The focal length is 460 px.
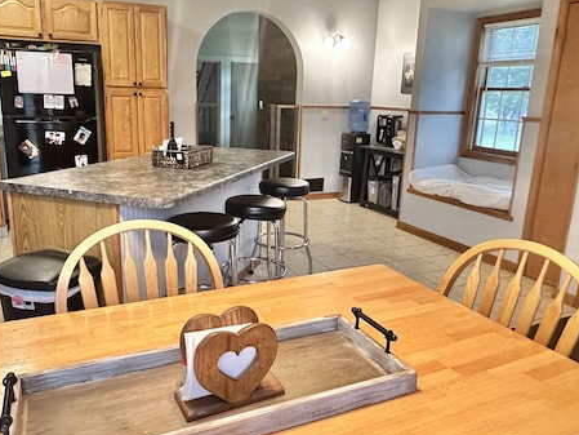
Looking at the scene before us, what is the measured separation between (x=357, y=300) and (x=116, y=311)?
683 millimetres

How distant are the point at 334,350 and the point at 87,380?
55 cm

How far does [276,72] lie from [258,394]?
6490 mm

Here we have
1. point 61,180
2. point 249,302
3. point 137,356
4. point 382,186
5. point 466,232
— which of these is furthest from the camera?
point 382,186

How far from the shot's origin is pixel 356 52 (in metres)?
6.16

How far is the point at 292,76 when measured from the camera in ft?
21.2

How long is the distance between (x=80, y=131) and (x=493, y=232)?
386cm

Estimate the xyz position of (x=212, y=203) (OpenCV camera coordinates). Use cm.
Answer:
(-54, -10, 318)

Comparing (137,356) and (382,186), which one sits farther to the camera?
(382,186)

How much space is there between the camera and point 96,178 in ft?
7.76

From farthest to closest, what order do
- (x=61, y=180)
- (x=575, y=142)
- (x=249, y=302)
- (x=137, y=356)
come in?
(x=575, y=142), (x=61, y=180), (x=249, y=302), (x=137, y=356)

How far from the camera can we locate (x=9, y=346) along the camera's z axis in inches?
42.0

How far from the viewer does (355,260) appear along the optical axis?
4039mm

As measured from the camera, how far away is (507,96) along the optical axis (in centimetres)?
470

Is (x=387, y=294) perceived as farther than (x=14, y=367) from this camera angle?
Yes

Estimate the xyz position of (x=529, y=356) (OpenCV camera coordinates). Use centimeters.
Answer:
(56, 33, 113)

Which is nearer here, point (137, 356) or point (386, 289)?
point (137, 356)

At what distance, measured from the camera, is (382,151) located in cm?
561

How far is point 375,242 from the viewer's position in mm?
4598

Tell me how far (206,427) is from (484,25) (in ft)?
16.6

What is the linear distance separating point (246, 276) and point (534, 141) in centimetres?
248

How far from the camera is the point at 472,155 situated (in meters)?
5.06

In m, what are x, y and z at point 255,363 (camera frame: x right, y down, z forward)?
(-0.06, 0.27, 0.87)
